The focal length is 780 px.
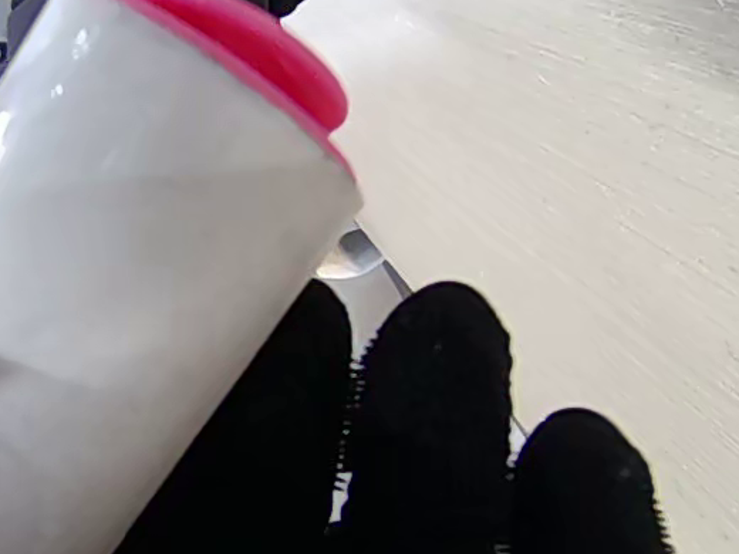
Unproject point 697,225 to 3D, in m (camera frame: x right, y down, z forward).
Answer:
(0.113, -0.016, 0.329)

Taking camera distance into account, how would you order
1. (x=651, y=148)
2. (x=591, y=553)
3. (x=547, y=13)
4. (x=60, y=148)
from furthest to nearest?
(x=547, y=13)
(x=651, y=148)
(x=591, y=553)
(x=60, y=148)

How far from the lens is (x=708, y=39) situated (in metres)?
0.288

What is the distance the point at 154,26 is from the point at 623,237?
325 millimetres

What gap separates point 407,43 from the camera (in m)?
0.531

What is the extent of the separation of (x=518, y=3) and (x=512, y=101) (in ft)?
0.177

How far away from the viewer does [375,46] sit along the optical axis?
1.923 ft

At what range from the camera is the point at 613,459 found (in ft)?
0.384

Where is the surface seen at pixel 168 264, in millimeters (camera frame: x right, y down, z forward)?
(-22, -2, 84)

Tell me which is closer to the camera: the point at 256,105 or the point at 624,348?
the point at 256,105

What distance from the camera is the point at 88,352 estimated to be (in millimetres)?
81

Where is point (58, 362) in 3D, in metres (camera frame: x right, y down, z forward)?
(-0.034, 0.009, 0.080)

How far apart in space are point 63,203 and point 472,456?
0.060 m

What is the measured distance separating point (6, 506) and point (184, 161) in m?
0.044

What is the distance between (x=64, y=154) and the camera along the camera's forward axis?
0.262 ft

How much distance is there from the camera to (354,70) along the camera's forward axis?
66.0cm

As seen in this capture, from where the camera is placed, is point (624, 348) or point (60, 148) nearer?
point (60, 148)

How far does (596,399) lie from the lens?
18.60 inches

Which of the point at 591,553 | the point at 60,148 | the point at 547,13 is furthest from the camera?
the point at 547,13

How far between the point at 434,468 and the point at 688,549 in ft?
1.263

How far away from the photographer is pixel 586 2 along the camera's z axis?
0.340 metres

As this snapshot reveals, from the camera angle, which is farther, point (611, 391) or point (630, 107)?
point (611, 391)
